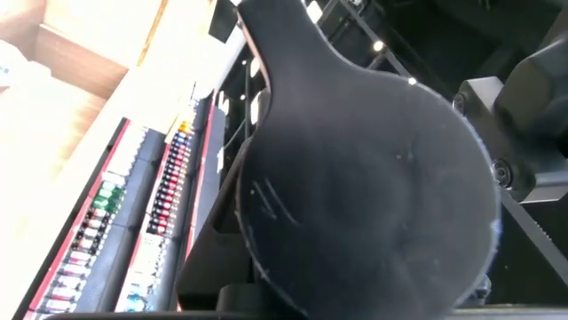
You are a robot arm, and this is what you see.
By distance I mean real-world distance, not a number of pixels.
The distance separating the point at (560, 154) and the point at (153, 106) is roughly 1007 mm.
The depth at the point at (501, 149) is 192 mm.
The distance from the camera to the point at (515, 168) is 182 mm.
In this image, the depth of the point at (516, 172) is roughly 181 mm.
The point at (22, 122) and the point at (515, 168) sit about 907 mm from each other.
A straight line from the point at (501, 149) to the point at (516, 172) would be 18 mm long.
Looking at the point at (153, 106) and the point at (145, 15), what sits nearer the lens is the point at (145, 15).
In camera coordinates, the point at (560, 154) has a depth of 177 mm.
